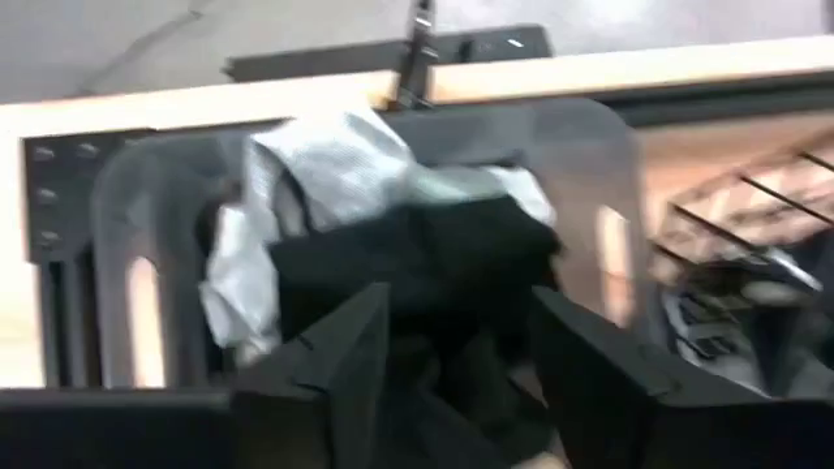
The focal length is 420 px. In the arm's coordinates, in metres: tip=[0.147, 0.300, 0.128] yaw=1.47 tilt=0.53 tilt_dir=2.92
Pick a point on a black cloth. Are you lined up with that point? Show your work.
Black cloth: at (430, 262)
Going straight down, the gripper lands at: (437, 312)
Offset right in the image: about -0.003 m
Offset up in the image: about 0.019 m
Image right, in the arm's axes = (cos(yaw), sin(yaw)) = (cos(1.47), sin(1.47)) = (0.101, 0.995)
Image up, in the arm's axes = (-sin(yaw), cos(yaw)) = (-0.995, 0.101)
Move = offset right * image right + offset up * image up = -0.003 * (0.101, 0.995) + 0.019 * (-0.995, 0.101) = (-0.019, -0.001) m
Target = tip + move = (0.147, 0.300) + (-0.019, -0.001) = (0.128, 0.299) m
Length of the move = sqrt((-0.019)^2 + (-0.001)^2) = 0.019 m
Lined up (within 0.02 m)? 0.019 < 0.02, so yes
